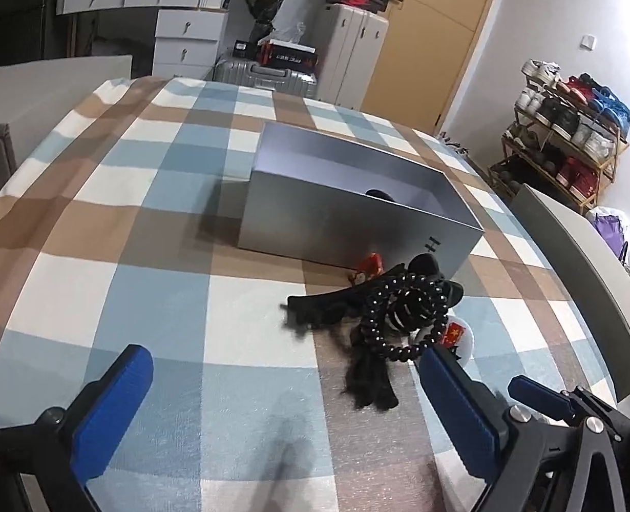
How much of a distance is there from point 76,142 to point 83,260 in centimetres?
19.7

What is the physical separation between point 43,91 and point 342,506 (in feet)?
1.70

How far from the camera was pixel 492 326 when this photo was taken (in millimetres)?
245

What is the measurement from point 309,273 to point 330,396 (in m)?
0.09

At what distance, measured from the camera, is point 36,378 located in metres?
0.10

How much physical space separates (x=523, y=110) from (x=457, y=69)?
0.95 m

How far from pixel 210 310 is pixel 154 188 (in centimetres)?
13.4

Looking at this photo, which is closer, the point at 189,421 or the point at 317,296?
the point at 189,421

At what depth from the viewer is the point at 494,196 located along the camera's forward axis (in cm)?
51.3

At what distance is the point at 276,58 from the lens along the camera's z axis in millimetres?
1199

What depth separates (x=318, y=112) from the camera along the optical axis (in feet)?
1.73

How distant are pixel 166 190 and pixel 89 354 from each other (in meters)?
0.16

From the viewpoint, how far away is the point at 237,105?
444 mm

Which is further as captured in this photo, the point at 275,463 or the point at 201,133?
the point at 201,133

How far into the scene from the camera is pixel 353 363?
7.13 inches

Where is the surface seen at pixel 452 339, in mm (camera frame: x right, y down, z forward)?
(90, 53, 186)

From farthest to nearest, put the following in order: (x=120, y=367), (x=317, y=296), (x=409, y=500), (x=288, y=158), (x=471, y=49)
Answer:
(x=471, y=49)
(x=288, y=158)
(x=317, y=296)
(x=409, y=500)
(x=120, y=367)

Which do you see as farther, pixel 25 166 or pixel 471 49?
pixel 471 49

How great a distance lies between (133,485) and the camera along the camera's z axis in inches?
3.69

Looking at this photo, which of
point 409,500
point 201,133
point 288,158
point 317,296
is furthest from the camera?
point 201,133

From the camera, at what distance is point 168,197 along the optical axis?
23.8 centimetres

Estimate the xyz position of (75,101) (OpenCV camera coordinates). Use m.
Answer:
(-0.320, -0.215, 0.298)

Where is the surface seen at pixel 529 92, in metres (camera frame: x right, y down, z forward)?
(1.158, -0.853, 1.211)
